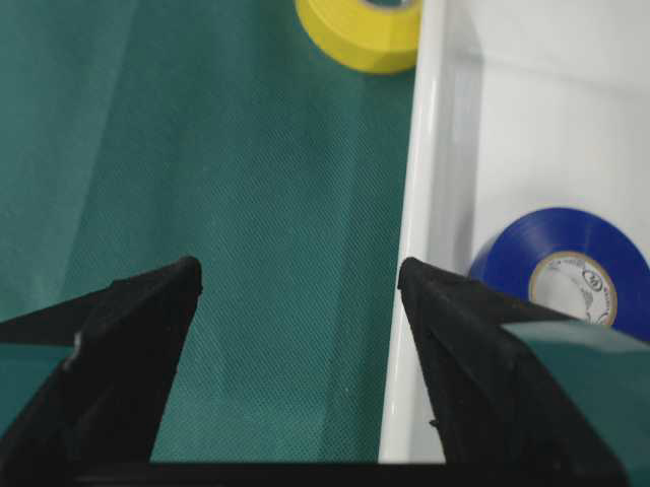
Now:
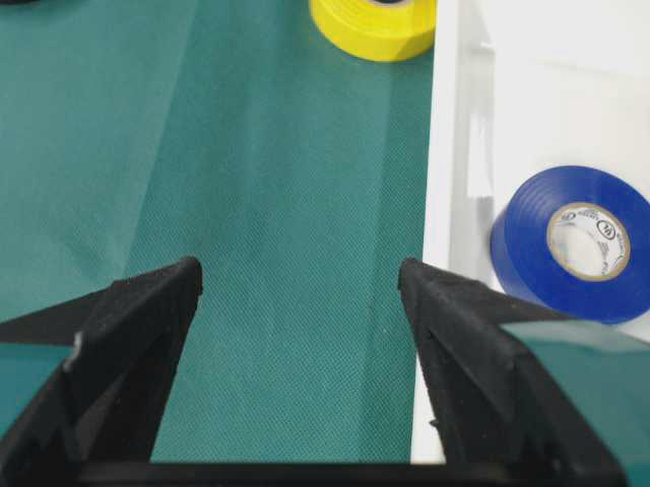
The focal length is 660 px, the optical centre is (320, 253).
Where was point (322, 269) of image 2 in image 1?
[279, 316]
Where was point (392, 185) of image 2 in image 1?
[361, 217]
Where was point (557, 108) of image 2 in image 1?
[548, 128]
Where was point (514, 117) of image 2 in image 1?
[500, 138]
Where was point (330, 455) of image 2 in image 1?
out of view
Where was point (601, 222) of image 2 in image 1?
[588, 272]
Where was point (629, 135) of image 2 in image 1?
[623, 162]
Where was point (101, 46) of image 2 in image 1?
[26, 36]
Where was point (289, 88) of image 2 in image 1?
[249, 96]
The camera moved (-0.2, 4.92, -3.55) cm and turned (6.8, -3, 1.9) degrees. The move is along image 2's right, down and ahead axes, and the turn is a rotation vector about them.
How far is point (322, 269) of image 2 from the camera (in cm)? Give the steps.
In image 1: (279, 316)
Lens distortion: small
With the camera's turn undone = (279, 316) rotated by (-6.8, 3, -1.9) degrees = (317, 397)
Disparity in y = 397 - 269 = 128 px
Pixels from centre = 397 - 253 = 144 px
Depth = (focal length * move down - pixels from centre * move ahead) / disparity = (660 * 4.92 - 144 * (-3.55)) / 128 = (3247.2 - (-511.2)) / 128 = 3758.4 / 128 = 29.4 cm
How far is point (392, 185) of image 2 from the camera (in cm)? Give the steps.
In image 1: (361, 217)
Lens distortion: small
With the camera's turn undone = (361, 217) rotated by (-6.8, 3, -1.9) degrees = (396, 294)
Disparity in y = 294 - 185 = 109 px
Pixels from centre = 294 - 253 = 41 px
Depth = (focal length * move down - pixels from centre * move ahead) / disparity = (660 * 4.92 - 41 * (-3.55)) / 109 = (3247.2 - (-145.55)) / 109 = 3392.75 / 109 = 31.1 cm
